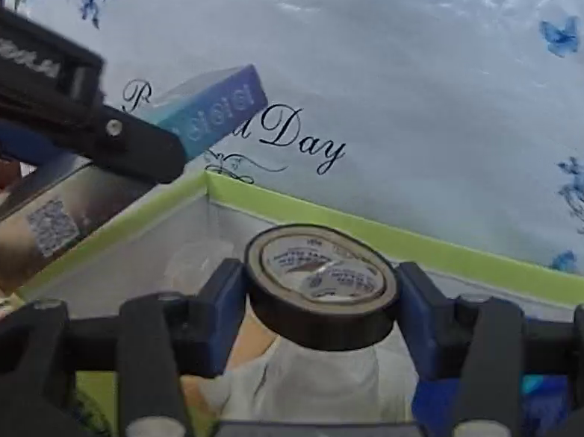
the black tape roll measured width: 34 mm.
the black tape roll depth (from camera): 122 mm.
